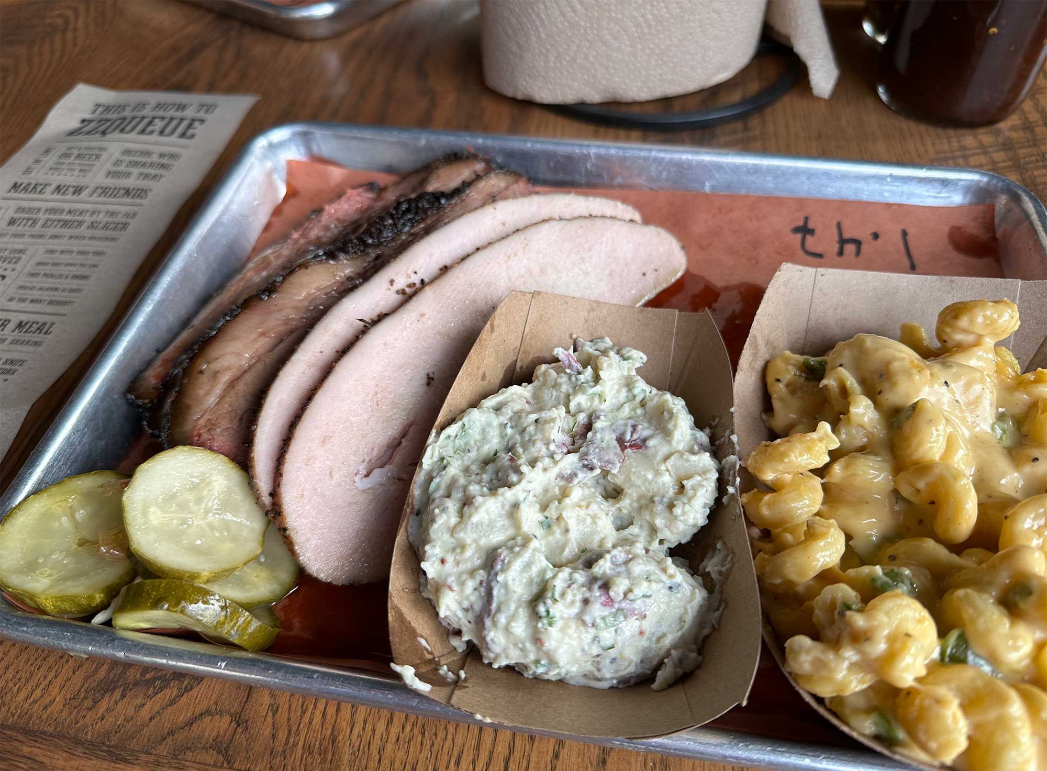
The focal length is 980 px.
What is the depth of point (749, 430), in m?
0.30
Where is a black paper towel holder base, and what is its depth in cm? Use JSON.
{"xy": [695, 115], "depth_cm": 47.4}
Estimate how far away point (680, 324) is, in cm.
32.5
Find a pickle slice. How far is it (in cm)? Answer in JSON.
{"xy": [190, 614], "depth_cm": 26.8}
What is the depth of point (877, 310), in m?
0.33
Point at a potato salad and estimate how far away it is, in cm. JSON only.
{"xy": [569, 524], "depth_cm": 27.0}
